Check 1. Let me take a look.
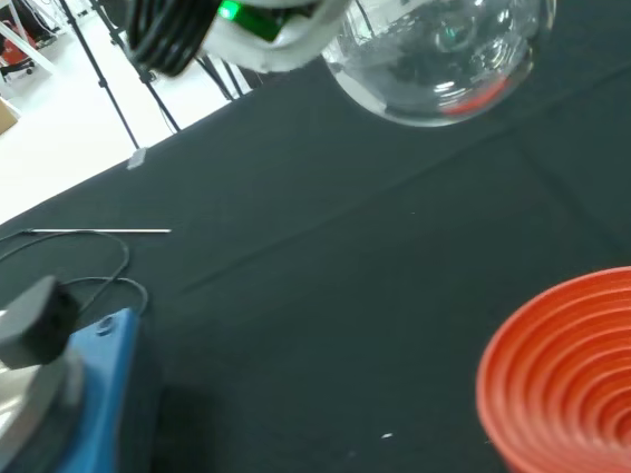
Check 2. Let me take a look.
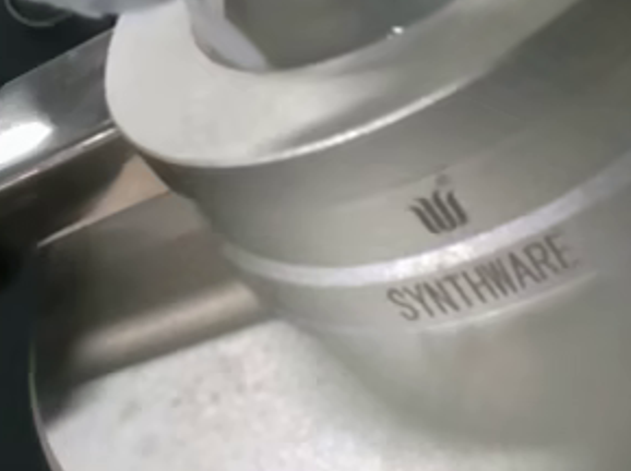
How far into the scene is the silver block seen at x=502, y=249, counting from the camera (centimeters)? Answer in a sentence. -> The range from the camera to the silver block seen at x=502, y=249 is 13.1 cm.
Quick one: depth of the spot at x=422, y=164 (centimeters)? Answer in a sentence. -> Along the camera's viewing axis, the spot at x=422, y=164 is 12.6 cm out.
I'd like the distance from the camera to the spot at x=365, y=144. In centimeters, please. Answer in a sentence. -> The distance from the camera to the spot at x=365, y=144 is 12.5 cm.
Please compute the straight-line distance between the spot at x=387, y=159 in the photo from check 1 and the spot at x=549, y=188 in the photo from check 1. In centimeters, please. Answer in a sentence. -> Measured point to point, the spot at x=387, y=159 in the photo from check 1 and the spot at x=549, y=188 in the photo from check 1 are 14.7 cm apart.
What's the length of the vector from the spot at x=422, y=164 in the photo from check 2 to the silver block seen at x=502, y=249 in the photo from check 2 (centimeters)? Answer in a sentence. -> distance from the spot at x=422, y=164 in the photo from check 2 to the silver block seen at x=502, y=249 in the photo from check 2 is roughly 1.3 cm
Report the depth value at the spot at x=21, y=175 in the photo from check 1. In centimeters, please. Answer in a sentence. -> The image puts the spot at x=21, y=175 in the photo from check 1 at a depth of 388.2 cm.
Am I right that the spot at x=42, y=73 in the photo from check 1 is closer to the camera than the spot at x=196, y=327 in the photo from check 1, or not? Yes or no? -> no
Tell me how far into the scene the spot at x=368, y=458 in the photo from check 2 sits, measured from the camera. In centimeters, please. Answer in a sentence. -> The image puts the spot at x=368, y=458 in the photo from check 2 at a depth of 13.3 cm.
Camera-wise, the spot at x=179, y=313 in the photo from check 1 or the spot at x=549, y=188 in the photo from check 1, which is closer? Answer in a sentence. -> The nearer to the camera, of the spot at x=179, y=313 in the photo from check 1 and the spot at x=549, y=188 in the photo from check 1, is the spot at x=549, y=188 in the photo from check 1.
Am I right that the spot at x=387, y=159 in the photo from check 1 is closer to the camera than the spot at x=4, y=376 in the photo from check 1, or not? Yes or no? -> no
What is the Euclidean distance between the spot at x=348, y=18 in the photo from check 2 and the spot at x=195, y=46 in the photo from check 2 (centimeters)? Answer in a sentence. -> The segment joining the spot at x=348, y=18 in the photo from check 2 and the spot at x=195, y=46 in the photo from check 2 has a length of 1.8 cm.
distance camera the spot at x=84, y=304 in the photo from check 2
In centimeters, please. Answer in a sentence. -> Looking through the camera, the spot at x=84, y=304 in the photo from check 2 is about 17.7 cm away.
